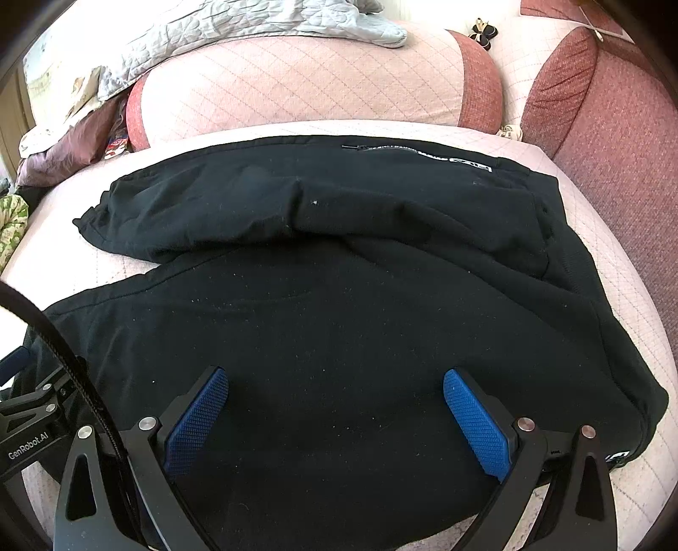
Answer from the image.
Pixel x=357, y=218 is how far from the camera (mm)? Reply in plain English. -> The camera is 136mm from pixel x=357, y=218.
Answer this for the image: pixel x=161, y=232 closer to the camera than pixel x=315, y=326? Yes or no? -> no
Measure how far pixel x=501, y=410 and pixel x=446, y=385 are from each other. Use mm. Reply in plain English. -> Best guess: 32mm.
dist pixel x=426, y=366 to pixel x=476, y=315 (mm)? Reply in plain English. -> Around 38mm.
